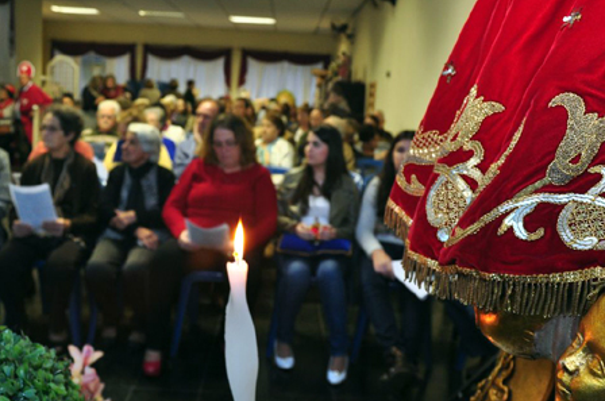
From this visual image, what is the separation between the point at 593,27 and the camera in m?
0.73

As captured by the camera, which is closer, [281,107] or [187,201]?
[187,201]

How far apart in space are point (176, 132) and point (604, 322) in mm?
5843

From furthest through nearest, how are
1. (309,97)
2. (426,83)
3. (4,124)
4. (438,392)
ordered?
(309,97) > (4,124) > (426,83) > (438,392)

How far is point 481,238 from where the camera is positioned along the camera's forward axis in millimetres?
767

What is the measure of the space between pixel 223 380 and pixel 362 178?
5.00ft

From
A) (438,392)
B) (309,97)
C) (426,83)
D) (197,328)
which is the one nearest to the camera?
(438,392)

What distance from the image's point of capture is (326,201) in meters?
3.44

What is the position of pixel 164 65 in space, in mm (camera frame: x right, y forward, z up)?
(-3653, 17858, 3568)

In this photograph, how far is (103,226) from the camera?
3.51m

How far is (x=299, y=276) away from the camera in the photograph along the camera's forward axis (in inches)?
129

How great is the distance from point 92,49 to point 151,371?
50.1 feet

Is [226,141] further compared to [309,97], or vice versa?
[309,97]

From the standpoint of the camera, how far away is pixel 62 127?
3.56 meters

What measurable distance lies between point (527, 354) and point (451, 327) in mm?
3362

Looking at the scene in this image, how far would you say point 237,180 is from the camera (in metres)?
3.42

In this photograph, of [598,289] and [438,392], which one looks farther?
[438,392]

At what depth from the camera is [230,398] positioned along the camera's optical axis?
9.66 ft

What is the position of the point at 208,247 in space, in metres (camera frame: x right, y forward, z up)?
(-0.45, 3.24, -0.23)

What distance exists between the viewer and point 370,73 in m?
9.70

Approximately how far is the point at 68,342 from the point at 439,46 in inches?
133

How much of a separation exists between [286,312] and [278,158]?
2674 mm

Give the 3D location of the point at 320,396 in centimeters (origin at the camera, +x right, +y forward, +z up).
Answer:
(8, 305, -89)
